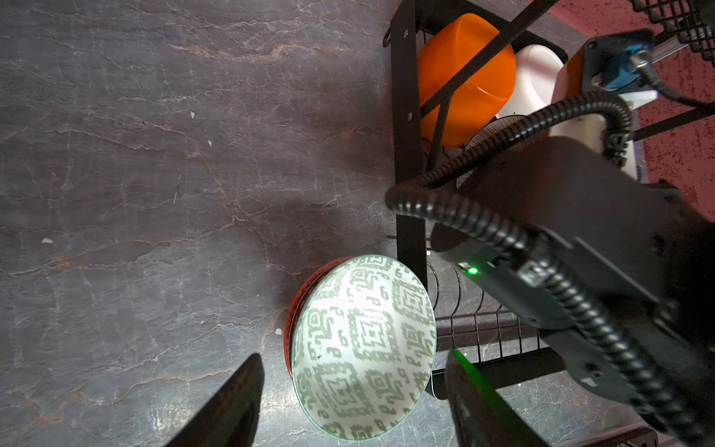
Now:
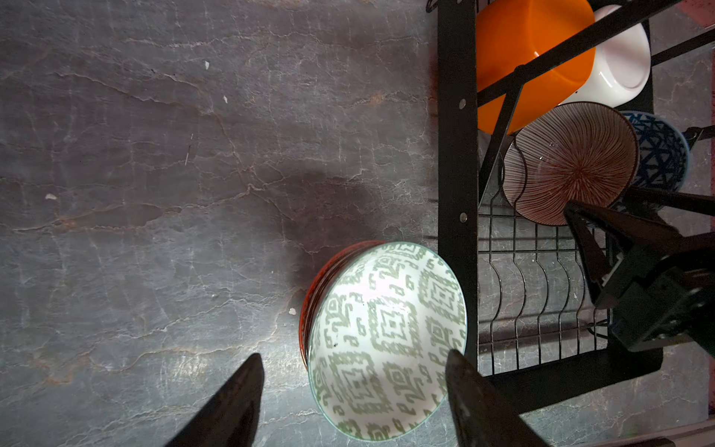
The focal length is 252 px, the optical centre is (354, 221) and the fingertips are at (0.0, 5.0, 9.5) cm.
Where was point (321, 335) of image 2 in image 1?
[305, 347]
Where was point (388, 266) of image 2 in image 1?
[363, 279]
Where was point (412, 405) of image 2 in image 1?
[392, 405]
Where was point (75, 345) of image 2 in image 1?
[66, 381]
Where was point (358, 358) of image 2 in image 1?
[341, 368]
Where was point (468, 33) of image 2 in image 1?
[411, 60]
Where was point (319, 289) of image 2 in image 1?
[300, 304]
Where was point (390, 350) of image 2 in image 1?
[371, 358]
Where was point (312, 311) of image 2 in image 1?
[294, 323]
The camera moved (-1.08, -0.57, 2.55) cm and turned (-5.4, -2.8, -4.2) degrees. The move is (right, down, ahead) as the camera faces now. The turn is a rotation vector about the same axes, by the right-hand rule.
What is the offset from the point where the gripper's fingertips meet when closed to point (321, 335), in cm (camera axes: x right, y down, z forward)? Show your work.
In image 1: (305, 347)
Lens distortion: small
With the camera's turn undone = (305, 347) rotated by (5.4, 2.8, 4.2) degrees = (312, 314)
Parallax in y = 314 - 335 = -21 px
Pixels from centre = 314 - 221 = 93 px
Depth = (focal length * move down - pixels from centre * move ahead) / parallax = (252 * (-0.57) - 93 * 2.55) / (-21) = (-143.64 - 237.15) / (-21) = -380.79 / (-21) = 18.1 cm
Right of the camera ~ -2.4 cm
Down from the camera ~ 7.6 cm
Offset = (right, down, depth) - fingertips = (-2.4, 7.6, 18.1) - (0.0, 5.0, 9.5) = (-2.4, 2.6, 8.6) cm
If I closed now, would that point be between the fingertips? no
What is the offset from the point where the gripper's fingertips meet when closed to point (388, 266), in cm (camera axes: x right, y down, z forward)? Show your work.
In image 1: (363, 279)
Lens distortion: small
With the camera's turn undone = (363, 279) rotated by (5.4, 2.8, 4.2) degrees = (372, 256)
Parallax in x = 372 - 388 = -16 px
Pixels from centre = 372 - 354 = 18 px
Depth = (focal length * move right - pixels from centre * move ahead) / parallax = (252 * (-1.08) - 18 * 2.55) / (-16) = (-272.16 - 45.9) / (-16) = -318.06 / (-16) = 19.9 cm
Right of the camera ~ 2.6 cm
Down from the camera ~ 3.3 cm
Offset = (right, down, depth) - fingertips = (2.6, 3.3, 19.9) - (0.0, 5.0, 9.5) = (2.6, -1.7, 10.4) cm
If I closed now, would that point be between the fingertips? no
